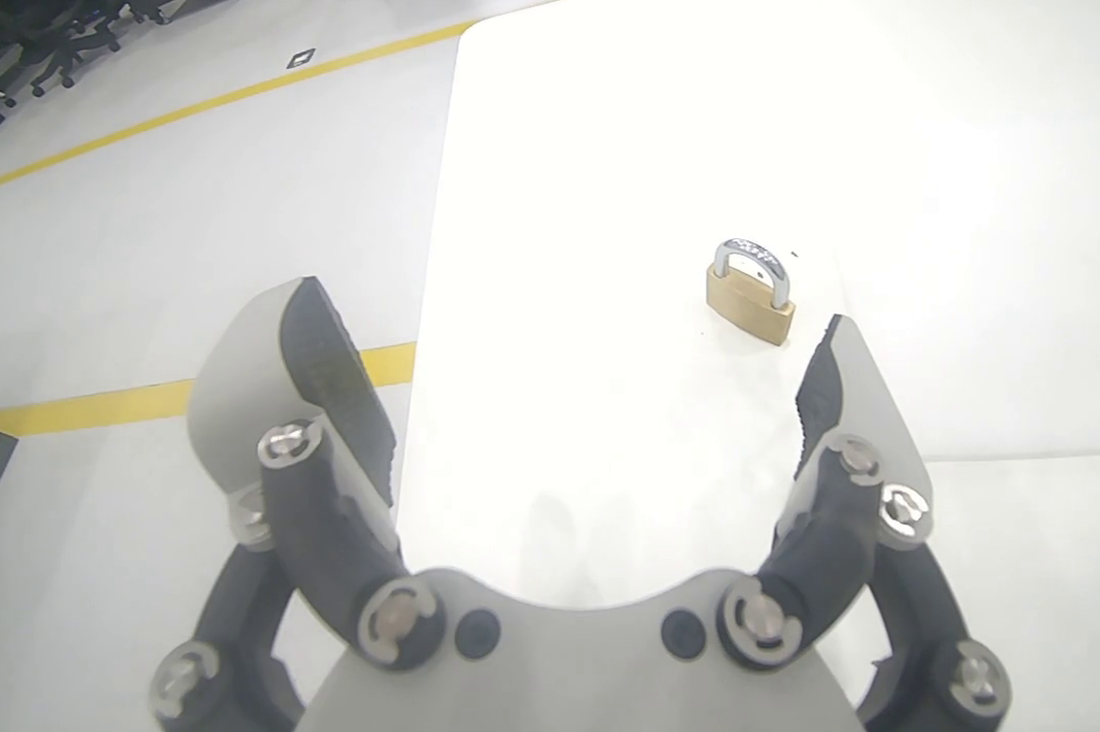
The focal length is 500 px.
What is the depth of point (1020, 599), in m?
0.17
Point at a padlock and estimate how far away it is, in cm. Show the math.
Location: (753, 305)
Endpoints: (710, 267), (794, 308)
Span in the image = √((794 - 710)² + (308 - 267)²) = 93 px
True span ≈ 4.2 cm
Distance = focal length · true span / span in the image = 500 · 4.2 / 93 = 22.6 cm
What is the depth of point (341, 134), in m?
1.66
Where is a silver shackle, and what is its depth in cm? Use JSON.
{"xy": [730, 248], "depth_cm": 21.6}
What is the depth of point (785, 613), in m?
0.06
